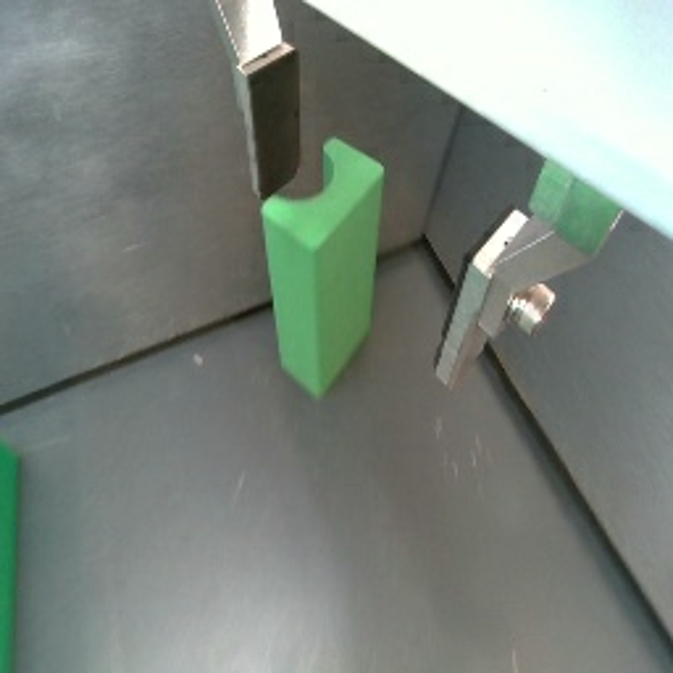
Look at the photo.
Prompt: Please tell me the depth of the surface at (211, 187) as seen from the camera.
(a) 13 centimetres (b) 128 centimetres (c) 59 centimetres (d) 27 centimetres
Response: (d)

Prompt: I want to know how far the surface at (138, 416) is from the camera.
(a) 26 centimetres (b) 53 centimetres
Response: (a)

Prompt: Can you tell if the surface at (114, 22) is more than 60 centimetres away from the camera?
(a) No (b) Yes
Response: (a)

